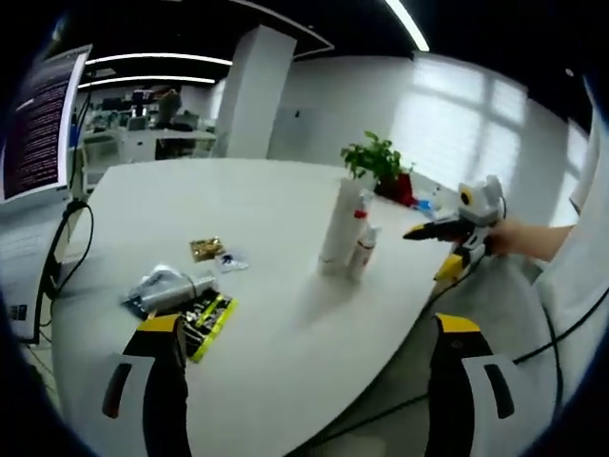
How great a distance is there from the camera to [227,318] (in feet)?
0.803

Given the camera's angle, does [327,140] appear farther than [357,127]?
Yes

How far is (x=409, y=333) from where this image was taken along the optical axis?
0.301m

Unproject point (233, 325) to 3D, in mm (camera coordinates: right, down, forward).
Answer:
(-102, 134, 239)

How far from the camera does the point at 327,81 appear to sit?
2748 mm

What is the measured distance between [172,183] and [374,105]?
9.004ft

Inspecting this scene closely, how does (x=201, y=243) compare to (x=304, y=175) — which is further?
(x=304, y=175)

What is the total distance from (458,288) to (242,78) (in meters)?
3.144

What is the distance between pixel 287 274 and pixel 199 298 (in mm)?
167

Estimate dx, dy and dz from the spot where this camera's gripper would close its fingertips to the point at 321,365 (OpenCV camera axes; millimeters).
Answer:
(19, 127, 91)

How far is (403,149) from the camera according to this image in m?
2.259

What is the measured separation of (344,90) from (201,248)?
3.211 m

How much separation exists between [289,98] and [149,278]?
13.224 ft

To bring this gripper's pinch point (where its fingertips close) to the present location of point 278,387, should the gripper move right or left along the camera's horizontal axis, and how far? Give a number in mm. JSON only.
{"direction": "left", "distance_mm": 32}

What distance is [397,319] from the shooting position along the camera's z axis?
0.314 meters

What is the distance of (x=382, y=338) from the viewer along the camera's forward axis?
0.890 ft

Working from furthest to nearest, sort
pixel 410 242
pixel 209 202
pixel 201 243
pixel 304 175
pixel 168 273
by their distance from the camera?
pixel 304 175 → pixel 410 242 → pixel 209 202 → pixel 201 243 → pixel 168 273

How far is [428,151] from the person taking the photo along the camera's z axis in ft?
6.692

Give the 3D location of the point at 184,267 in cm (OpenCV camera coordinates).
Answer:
(-21.8, 7.0, 30.1)

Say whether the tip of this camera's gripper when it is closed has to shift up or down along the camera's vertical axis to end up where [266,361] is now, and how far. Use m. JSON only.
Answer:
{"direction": "down", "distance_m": 0.114}

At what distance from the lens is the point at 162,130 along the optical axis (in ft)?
6.847

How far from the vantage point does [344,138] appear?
2796mm

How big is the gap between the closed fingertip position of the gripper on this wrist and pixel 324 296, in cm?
22.5

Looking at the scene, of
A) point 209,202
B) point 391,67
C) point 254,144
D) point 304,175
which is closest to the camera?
point 209,202

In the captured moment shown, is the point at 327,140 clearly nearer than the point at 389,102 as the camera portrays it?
No

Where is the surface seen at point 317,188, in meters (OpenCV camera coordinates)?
(0.042, -0.185, 0.945)

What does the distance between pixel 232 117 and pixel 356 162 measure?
7.374 feet
